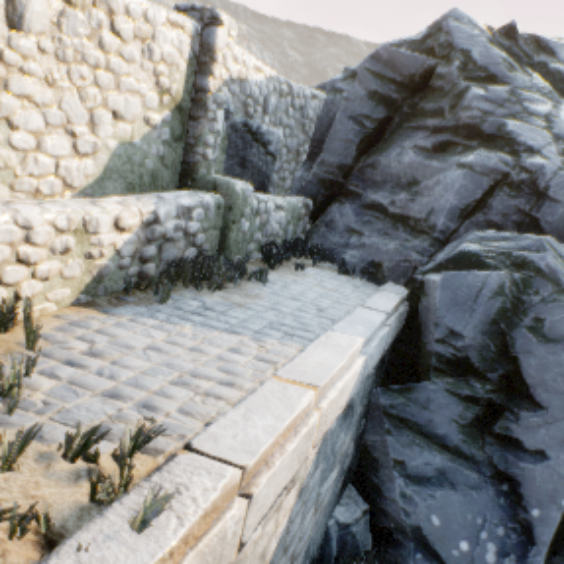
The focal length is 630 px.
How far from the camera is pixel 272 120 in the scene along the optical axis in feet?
38.5

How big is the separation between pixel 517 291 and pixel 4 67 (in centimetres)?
634

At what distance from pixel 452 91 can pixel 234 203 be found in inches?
189

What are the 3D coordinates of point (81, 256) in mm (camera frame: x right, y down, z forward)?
(-1799, -204, 5751)

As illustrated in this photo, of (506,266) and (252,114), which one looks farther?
(252,114)

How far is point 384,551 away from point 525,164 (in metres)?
5.83

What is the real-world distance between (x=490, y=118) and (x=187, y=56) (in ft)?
15.2

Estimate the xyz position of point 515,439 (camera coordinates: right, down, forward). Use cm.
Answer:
(297, 201, 775)

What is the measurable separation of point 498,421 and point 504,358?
2.72 feet

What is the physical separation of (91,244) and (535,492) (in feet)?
19.3

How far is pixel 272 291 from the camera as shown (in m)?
7.98

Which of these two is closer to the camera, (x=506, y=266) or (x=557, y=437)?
(x=557, y=437)

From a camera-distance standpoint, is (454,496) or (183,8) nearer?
(454,496)

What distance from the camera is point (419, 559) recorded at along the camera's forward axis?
7.50 m

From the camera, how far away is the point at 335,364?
521 centimetres

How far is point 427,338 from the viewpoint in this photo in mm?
8374

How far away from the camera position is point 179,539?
100 inches

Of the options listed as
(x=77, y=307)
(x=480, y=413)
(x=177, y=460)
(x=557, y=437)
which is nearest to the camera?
(x=177, y=460)

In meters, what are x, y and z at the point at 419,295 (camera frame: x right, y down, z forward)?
(1.97, 0.23, 8.97)

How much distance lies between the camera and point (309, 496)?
549cm

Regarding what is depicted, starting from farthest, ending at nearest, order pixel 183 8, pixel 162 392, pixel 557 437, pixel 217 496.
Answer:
pixel 183 8, pixel 557 437, pixel 162 392, pixel 217 496

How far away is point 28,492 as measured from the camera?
2.87 metres

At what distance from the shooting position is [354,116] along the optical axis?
12063 millimetres
